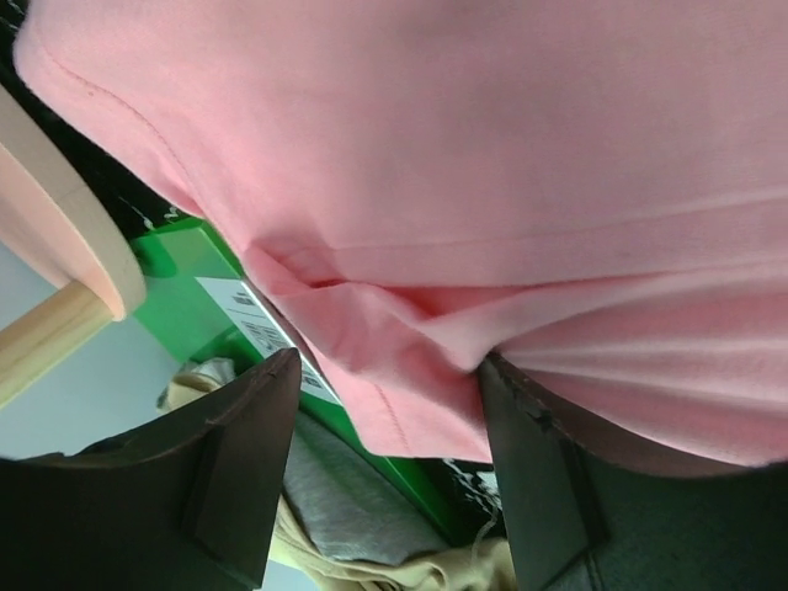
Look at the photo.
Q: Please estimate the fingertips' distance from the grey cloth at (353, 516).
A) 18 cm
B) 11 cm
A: B
